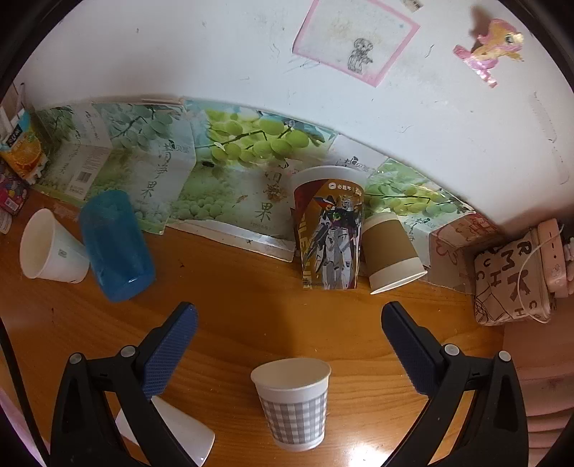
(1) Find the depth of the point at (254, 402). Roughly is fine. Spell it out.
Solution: Nineteen centimetres.
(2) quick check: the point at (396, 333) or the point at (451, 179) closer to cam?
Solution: The point at (396, 333).
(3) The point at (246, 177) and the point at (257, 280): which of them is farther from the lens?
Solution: The point at (246, 177).
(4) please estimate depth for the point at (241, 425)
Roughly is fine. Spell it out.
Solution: Eighteen centimetres.
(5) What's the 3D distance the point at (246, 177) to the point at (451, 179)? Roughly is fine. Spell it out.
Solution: Twenty-six centimetres.
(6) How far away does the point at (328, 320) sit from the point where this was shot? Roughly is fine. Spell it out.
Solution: Twenty-four centimetres.
